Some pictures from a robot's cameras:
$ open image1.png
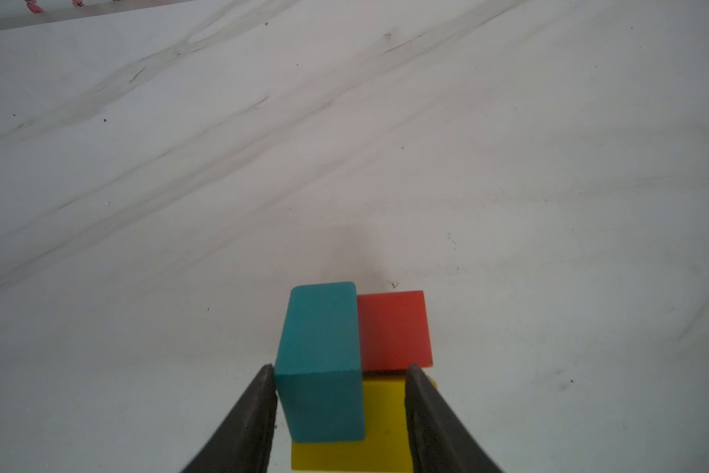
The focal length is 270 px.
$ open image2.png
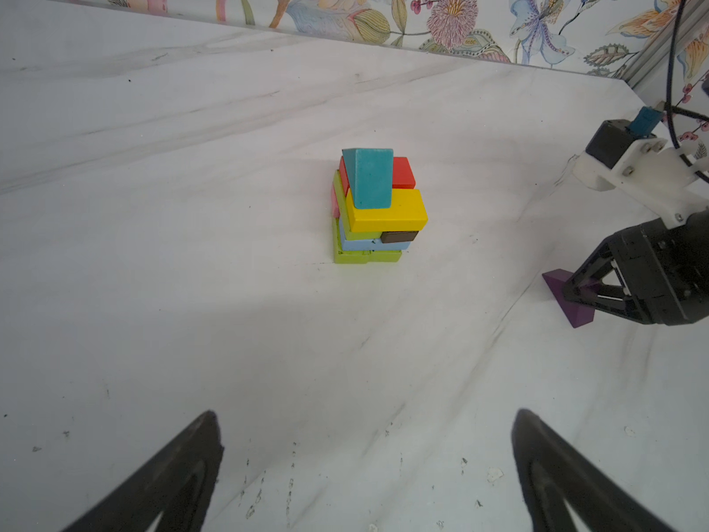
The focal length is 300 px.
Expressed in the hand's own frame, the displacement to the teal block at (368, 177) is 4 millimetres right, 38 millimetres up and 161 millimetres forward.
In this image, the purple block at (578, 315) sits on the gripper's right.
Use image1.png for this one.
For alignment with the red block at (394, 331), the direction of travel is right.
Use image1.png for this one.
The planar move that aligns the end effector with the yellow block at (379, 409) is 17 millimetres right and 22 millimetres down.
